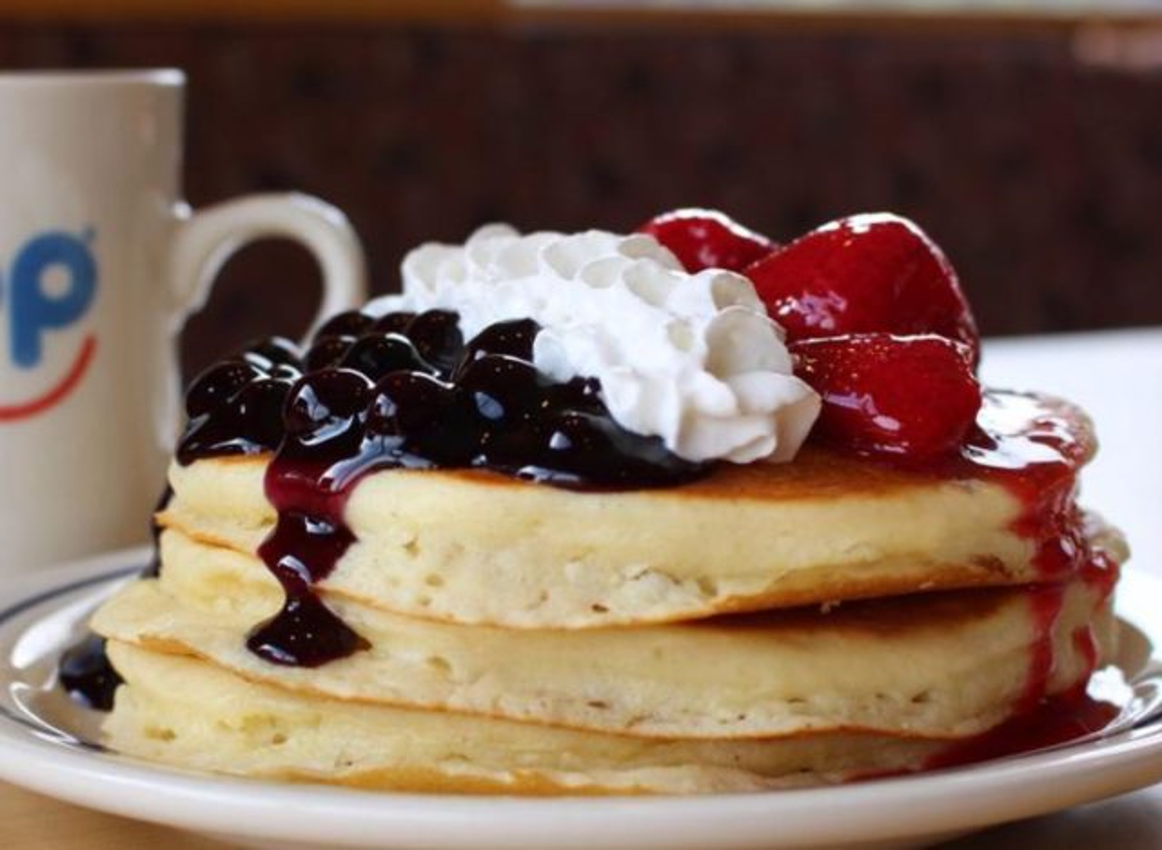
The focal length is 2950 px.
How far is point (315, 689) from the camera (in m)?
0.36
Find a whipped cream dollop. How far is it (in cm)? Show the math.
Pixel: (630, 335)
Opposite edges: (420, 247), (816, 415)
Size in the image = sqrt((816 - 420)^2 + (415 - 247)^2) = 430 px
Real size: about 5.4 cm
Distance from the camera = focal length * real size / size in the image = 2950 * 5.4 / 430 = 37.0 cm
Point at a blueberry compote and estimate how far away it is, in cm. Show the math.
Pixel: (396, 427)
Opposite edges: (178, 460), (600, 395)
Size in the image = sqrt((600 - 178)^2 + (460 - 395)^2) = 427 px
Real size: about 5.3 cm
Distance from the camera = focal length * real size / size in the image = 2950 * 5.3 / 427 = 36.6 cm
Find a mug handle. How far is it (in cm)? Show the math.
Pixel: (233, 235)
Opposite edges: (158, 376), (334, 207)
Size in the image = sqrt((334 - 158)^2 + (376 - 207)^2) = 244 px
Real size: about 4.5 cm
Distance from the camera = focal length * real size / size in the image = 2950 * 4.5 / 244 = 54.4 cm
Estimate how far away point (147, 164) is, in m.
0.52
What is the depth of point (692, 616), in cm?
35.3
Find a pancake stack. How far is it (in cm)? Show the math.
Pixel: (616, 531)
Opposite edges: (100, 611), (1073, 487)
Size in the image = sqrt((1073 - 100)^2 + (611 - 487)^2) = 981 px
Real size: about 12.1 cm
Distance from the camera = focal length * real size / size in the image = 2950 * 12.1 / 981 = 36.4 cm
